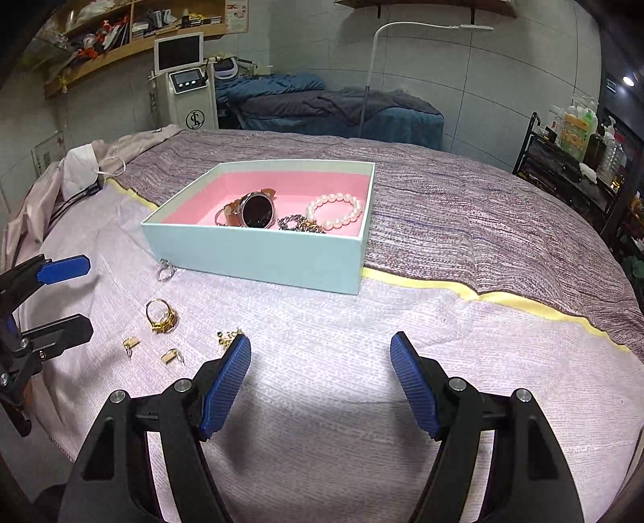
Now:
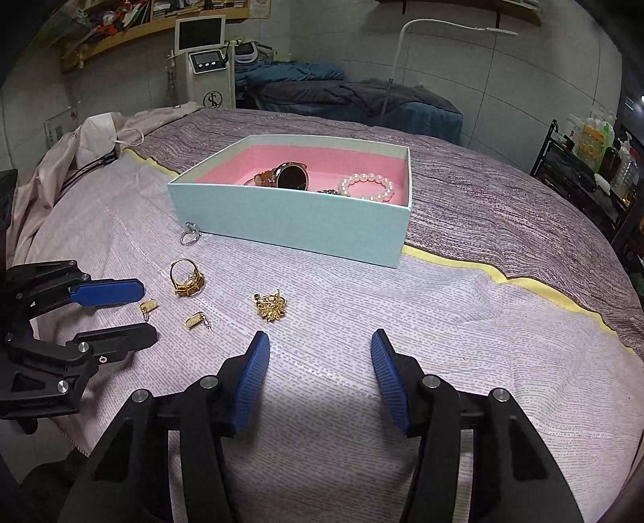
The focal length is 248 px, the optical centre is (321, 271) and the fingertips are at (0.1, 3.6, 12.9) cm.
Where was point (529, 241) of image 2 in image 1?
[507, 247]
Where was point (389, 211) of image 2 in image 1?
[343, 243]
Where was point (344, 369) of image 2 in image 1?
[299, 399]
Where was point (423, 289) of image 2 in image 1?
[383, 316]
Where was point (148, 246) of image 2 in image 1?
[129, 283]
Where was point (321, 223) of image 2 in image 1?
[279, 258]
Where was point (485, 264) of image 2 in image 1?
[452, 282]
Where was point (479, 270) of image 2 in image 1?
[445, 290]
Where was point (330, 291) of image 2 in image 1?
[290, 323]
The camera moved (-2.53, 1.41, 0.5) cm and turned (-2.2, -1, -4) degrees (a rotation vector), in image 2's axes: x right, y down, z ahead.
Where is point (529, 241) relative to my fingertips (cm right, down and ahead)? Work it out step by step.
Same point in image 1: (507, 247)
Lens distortion: too large to triangulate
Estimated depth ≈ 19.6 cm
Right of the camera ≈ 22.5 cm
Down from the camera ≈ -3.3 cm
Offset = (right, down, depth) − fingertips = (22.5, -3.3, 19.6) − (0.1, 3.6, 12.9) = (22.4, -6.9, 6.7) cm
Between the fingers? no
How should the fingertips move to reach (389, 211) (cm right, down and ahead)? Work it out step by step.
Same point in image 1: (343, 243)
Lens distortion: too large to triangulate
Estimated depth ≈ 13.9 cm
Right of the camera ≈ 4.0 cm
Down from the camera ≈ -3.5 cm
Offset = (right, down, depth) − fingertips = (4.0, -3.5, 13.9) − (0.1, 3.6, 12.9) = (3.9, -7.1, 1.0) cm
Between the fingers? no
